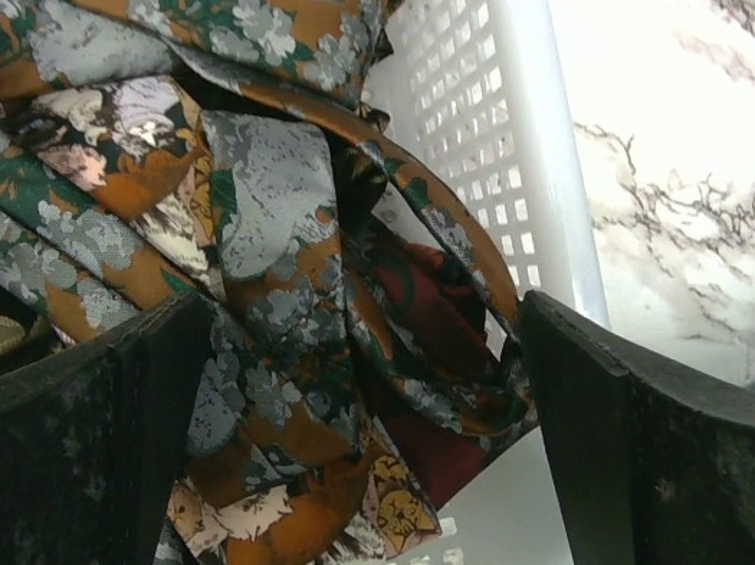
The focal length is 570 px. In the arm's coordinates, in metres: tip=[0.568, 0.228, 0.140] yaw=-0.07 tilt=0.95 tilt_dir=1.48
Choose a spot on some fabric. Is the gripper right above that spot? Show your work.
Fabric: at (157, 132)
Going straight down, the gripper lands at: (359, 304)
Error right in the image ~ -0.060 m
Error up in the image ~ 0.051 m
Image right, in the arm's axes = (cos(yaw), sin(yaw)) = (cos(-0.07), sin(-0.07)) = (0.998, -0.070)
Image up, in the arm's axes = (-sin(yaw), cos(yaw)) = (0.070, 0.998)
Move = error right * image right + error up * image up = -0.060 * (0.998, -0.070) + 0.051 * (0.070, 0.998) = (-0.056, 0.055) m
Target = tip + move = (0.568, 0.228) + (-0.056, 0.055) = (0.512, 0.283) m
Distance to move = sqrt((-0.056)**2 + 0.055**2) = 0.078 m
Lined up (within 0.02 m)? 0.078 >= 0.02, so no
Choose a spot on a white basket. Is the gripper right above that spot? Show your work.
White basket: at (481, 111)
Going straight down, the gripper lands at: (359, 304)
Error right in the image ~ 0.040 m
Error up in the image ~ 0.062 m
Image right, in the arm's axes = (cos(yaw), sin(yaw)) = (cos(-0.07), sin(-0.07)) = (0.998, -0.070)
Image up, in the arm's axes = (-sin(yaw), cos(yaw)) = (0.070, 0.998)
Move = error right * image right + error up * image up = 0.040 * (0.998, -0.070) + 0.062 * (0.070, 0.998) = (0.044, 0.059) m
Target = tip + move = (0.568, 0.228) + (0.044, 0.059) = (0.612, 0.287) m
Distance to move = sqrt(0.044**2 + 0.059**2) = 0.074 m
Lined up (within 0.02 m)? 0.074 >= 0.02, so no
